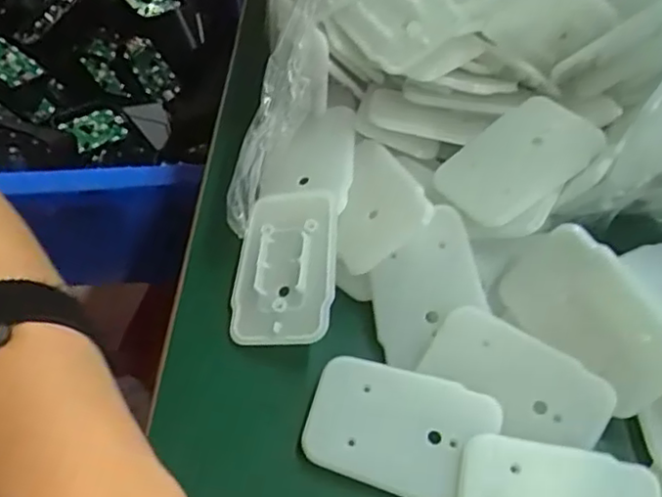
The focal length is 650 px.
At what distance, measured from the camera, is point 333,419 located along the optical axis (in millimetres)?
241

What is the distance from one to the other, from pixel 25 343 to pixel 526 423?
17.6 cm

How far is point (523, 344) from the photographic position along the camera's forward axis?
24.8 centimetres

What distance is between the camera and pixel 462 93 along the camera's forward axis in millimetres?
288

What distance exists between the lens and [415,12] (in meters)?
0.280

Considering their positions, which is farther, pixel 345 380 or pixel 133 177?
pixel 133 177

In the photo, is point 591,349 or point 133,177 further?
point 133,177

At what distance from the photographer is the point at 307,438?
0.239 meters

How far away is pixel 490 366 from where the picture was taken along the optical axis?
0.820 feet

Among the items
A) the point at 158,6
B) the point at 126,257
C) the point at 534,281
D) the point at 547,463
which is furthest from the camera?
the point at 158,6

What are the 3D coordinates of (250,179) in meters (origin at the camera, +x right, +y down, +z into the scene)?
(-0.035, -0.030, 0.282)

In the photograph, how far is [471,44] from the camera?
0.921 ft

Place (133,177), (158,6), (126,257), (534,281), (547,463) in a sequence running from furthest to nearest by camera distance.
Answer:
(158,6), (126,257), (133,177), (534,281), (547,463)

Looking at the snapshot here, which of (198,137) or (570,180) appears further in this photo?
(198,137)

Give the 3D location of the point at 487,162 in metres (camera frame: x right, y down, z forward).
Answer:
(0.066, -0.036, 0.272)

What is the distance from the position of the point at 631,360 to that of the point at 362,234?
4.39 inches

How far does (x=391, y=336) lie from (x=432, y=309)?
0.020 metres

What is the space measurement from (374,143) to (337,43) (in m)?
0.050

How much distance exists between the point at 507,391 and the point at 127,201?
0.329 meters

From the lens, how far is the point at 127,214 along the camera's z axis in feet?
1.596

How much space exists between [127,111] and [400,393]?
1.372 ft

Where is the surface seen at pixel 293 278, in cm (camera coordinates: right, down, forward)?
(-1.5, 1.2, 26.6)

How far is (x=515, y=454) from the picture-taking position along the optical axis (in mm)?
230
